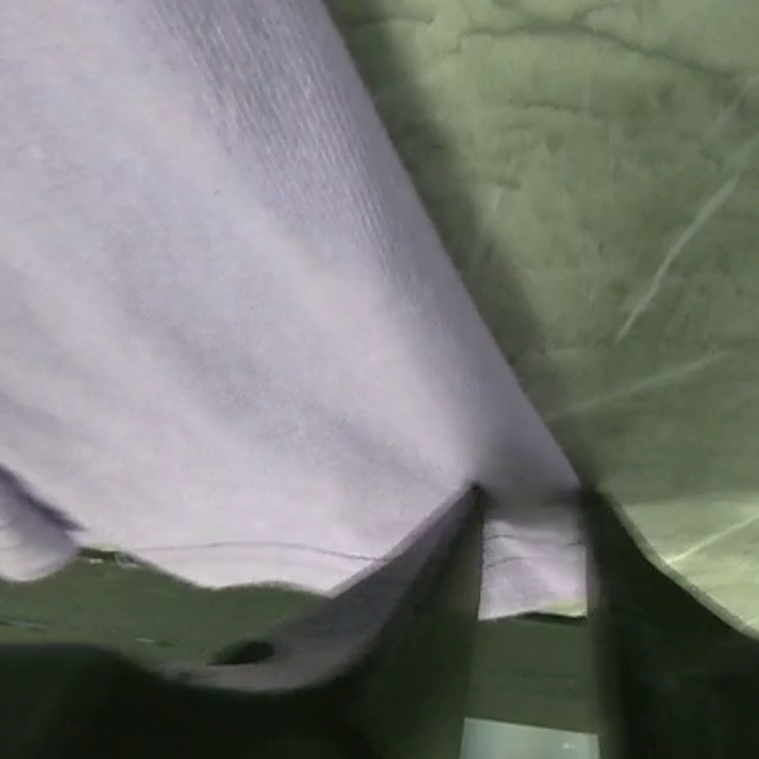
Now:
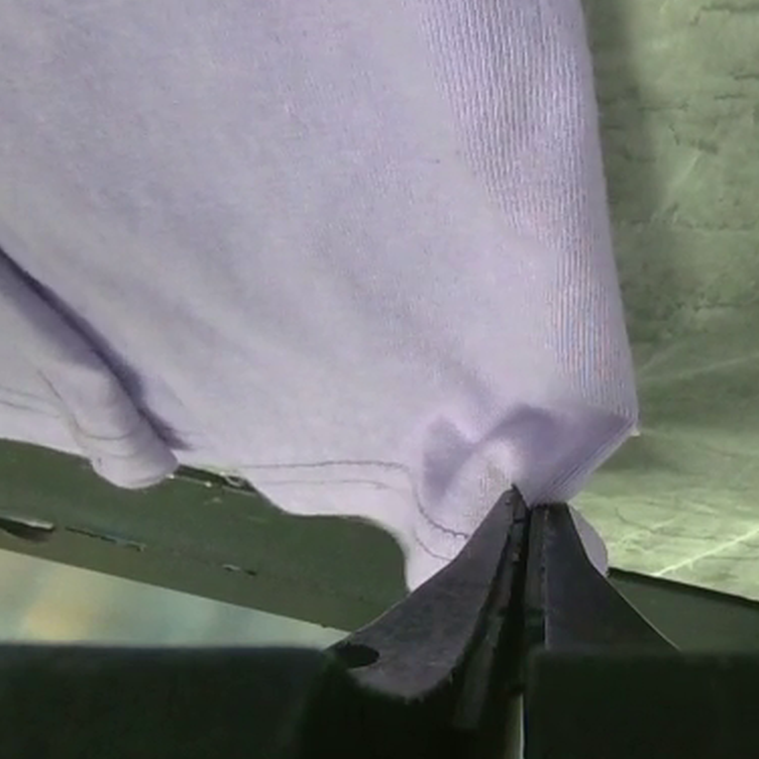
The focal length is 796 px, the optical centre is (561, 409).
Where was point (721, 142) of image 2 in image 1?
[521, 176]
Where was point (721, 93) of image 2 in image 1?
[507, 125]
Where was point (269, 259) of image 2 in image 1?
[79, 333]
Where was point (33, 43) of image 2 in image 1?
out of view
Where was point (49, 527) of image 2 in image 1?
out of view
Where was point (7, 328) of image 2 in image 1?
out of view
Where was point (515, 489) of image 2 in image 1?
moved
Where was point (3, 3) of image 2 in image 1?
out of view
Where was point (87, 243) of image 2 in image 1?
out of view
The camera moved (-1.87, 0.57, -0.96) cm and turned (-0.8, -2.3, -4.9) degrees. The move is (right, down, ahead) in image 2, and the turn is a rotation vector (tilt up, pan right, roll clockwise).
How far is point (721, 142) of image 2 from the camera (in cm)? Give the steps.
Same point in image 1: (521, 176)
Lens distortion: small
Without the rotation = (521, 176) rotated by (0.8, 2.3, 4.9) degrees = (573, 163)
Disparity in x = 573 − 721 = -148 px
Pixels from centre = 573 − 561 = 12 px
Depth = (focal length × move right − pixels from centre × move ahead) ÷ disparity = (796 × (-1.87) − 12 × (-0.96)) ÷ (-148) = (-1488.52 − (-11.52)) ÷ (-148) = -1477 ÷ (-148) = 10.0 cm
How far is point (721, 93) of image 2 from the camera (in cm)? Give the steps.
Same point in image 1: (507, 125)
Lens distortion: small
Without the rotation = (507, 125) rotated by (0.8, 2.3, 4.9) degrees = (564, 111)
Disparity in x = 564 − 721 = -157 px
Pixels from centre = 564 − 561 = 3 px
Depth = (focal length × move right − pixels from centre × move ahead) ÷ disparity = (796 × (-1.87) − 3 × (-0.96)) ÷ (-157) = (-1488.52 − (-2.88)) ÷ (-157) = -1485.64 ÷ (-157) = 9.5 cm
